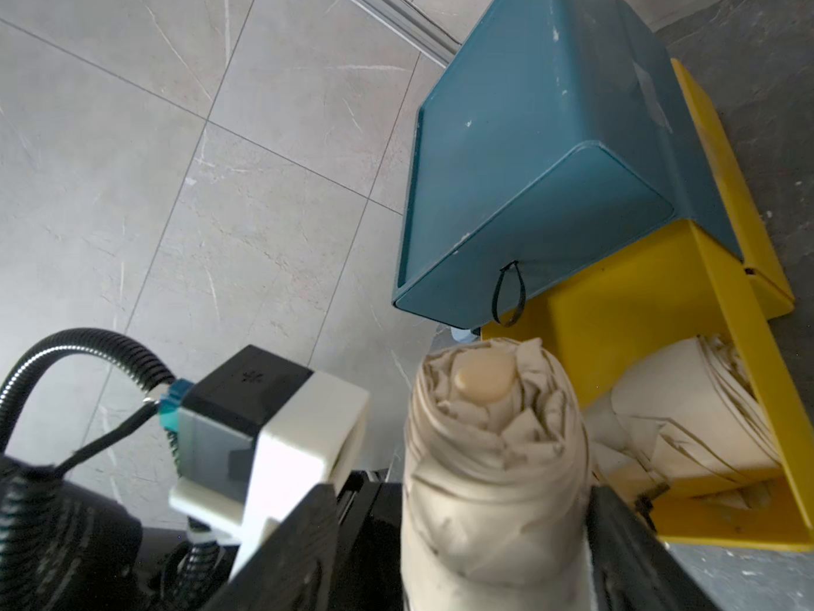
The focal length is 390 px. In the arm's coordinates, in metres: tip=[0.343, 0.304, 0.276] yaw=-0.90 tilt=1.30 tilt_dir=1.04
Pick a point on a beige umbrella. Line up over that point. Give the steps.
Beige umbrella: pixel (490, 473)
Where the gripper would land: (487, 505)
Gap right in the image ≈ 0.014 m
Gap up in the image ≈ 0.003 m
Image right, in the arm's axes = (cos(yaw), sin(yaw)) = (cos(-0.90), sin(-0.90)) = (0.622, -0.783)
Image up, in the arm's axes = (-sin(yaw), cos(yaw)) = (0.783, 0.622)
Move = gap right × image right + gap up × image up = 0.014 × (0.622, -0.783) + 0.003 × (0.783, 0.622) = (0.011, -0.009) m
Goal = tip + move = (0.343, 0.304) + (0.011, -0.009) = (0.354, 0.295) m
Distance to move = √(0.011² + (-0.009)²) = 0.014 m
Lined up already (within 0.02 m)? 0.014 < 0.02, so yes
